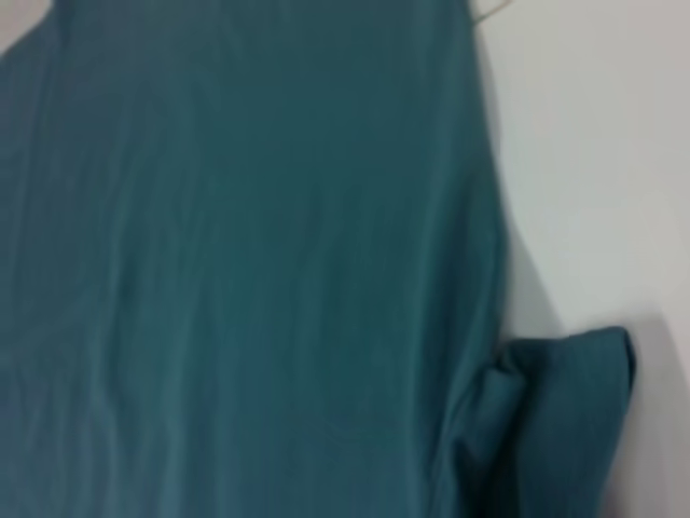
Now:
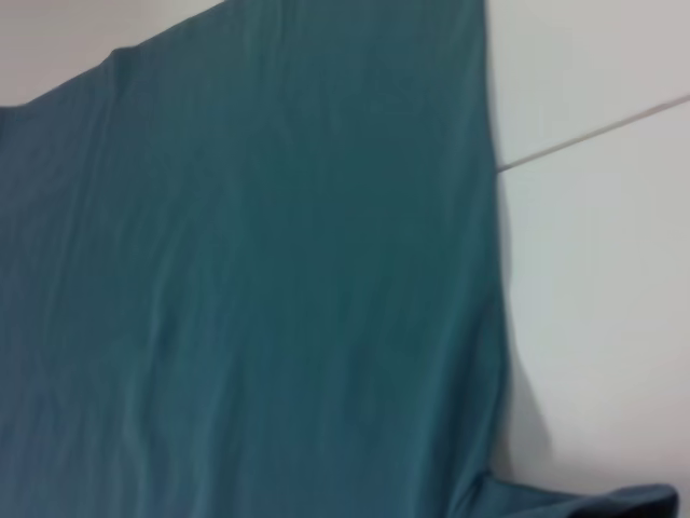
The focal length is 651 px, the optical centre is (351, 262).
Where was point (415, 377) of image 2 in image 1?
[398, 274]
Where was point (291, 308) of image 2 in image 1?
[254, 226]
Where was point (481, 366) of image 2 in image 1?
[472, 245]
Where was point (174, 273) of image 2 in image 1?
[128, 215]
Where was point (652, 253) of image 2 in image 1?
[669, 72]
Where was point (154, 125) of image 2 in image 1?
[99, 66]
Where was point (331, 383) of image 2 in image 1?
[304, 300]
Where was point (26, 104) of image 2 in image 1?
out of view
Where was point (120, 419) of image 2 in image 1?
[83, 380]
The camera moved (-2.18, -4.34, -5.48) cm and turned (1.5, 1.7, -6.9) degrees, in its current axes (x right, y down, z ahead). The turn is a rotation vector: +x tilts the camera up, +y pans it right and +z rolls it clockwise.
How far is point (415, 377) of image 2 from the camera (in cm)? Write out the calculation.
Match in image 1: (398, 274)
Lens distortion: small
With the camera's turn undone = (398, 274) rotated by (-1.5, -1.7, 6.9) degrees = (376, 295)
Parallax in y = 295 - 377 = -82 px
Pixels from centre = 295 - 262 = 33 px
Depth = (focal length · move down - pixels from centre · move ahead) / parallax = (651 · (-4.34) - 33 · (-5.48)) / (-82) = (-2825.34 - (-180.84)) / (-82) = -2644.5 / (-82) = 32.2 cm
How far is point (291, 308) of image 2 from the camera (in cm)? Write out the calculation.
Match in image 1: (254, 226)
Lens distortion: small
With the camera's turn undone = (254, 226) rotated by (-1.5, -1.7, 6.9) degrees = (238, 230)
Parallax in y = 230 - 308 = -78 px
Pixels from centre = 230 - 262 = -32 px
Depth = (focal length · move down - pixels from centre · move ahead) / parallax = (651 · (-4.34) - (-32) · (-5.48)) / (-78) = (-2825.34 - 175.36) / (-78) = -3000.7 / (-78) = 38.5 cm
